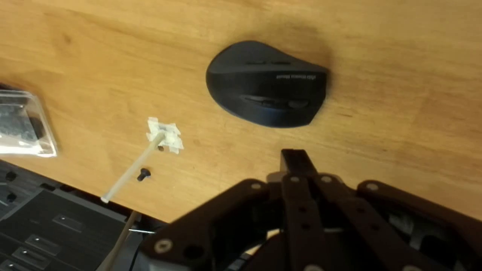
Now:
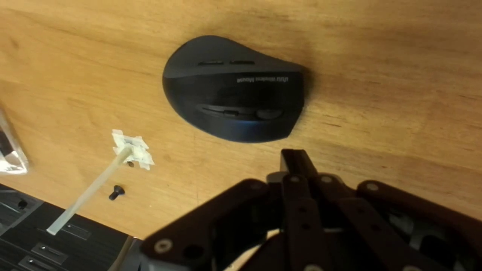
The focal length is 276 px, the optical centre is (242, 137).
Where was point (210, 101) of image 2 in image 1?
[252, 93]
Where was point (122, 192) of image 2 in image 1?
[148, 174]
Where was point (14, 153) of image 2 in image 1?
[47, 138]
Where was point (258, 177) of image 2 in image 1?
[278, 160]
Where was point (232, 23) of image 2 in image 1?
[270, 31]
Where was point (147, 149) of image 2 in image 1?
[178, 135]
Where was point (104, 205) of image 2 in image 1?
[127, 187]
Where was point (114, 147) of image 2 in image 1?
[148, 133]
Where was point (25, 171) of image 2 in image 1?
[54, 154]
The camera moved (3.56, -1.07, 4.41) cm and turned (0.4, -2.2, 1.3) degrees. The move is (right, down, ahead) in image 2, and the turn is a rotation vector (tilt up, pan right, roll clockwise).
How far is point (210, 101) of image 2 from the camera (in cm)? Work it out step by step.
Same point in image 1: (252, 93)
Lens distortion: small
With the camera's turn undone = (252, 93) rotated by (-0.4, 2.2, -1.3) degrees = (262, 95)
Parallax in x = 262 − 210 = 52 px
Pixels from centre = 262 − 242 = 20 px
Depth = (focal length × move right − pixels from centre × move ahead) / parallax = (276 × 3.56 − 20 × 4.41) / 52 = (982.56 − 88.2) / 52 = 894.36 / 52 = 17.2 cm
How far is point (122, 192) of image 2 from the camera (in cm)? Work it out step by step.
Same point in image 1: (148, 174)
Lens distortion: small
With the camera's turn undone = (148, 174) rotated by (-0.4, 2.2, -1.3) degrees = (160, 177)
Parallax in x = 160 − 122 = 38 px
Pixels from centre = 160 − 242 = -82 px
Depth = (focal length × move right − pixels from centre × move ahead) / parallax = (276 × 3.56 − (-82) × 4.41) / 38 = (982.56 − (-361.62)) / 38 = 1344.18 / 38 = 35.4 cm
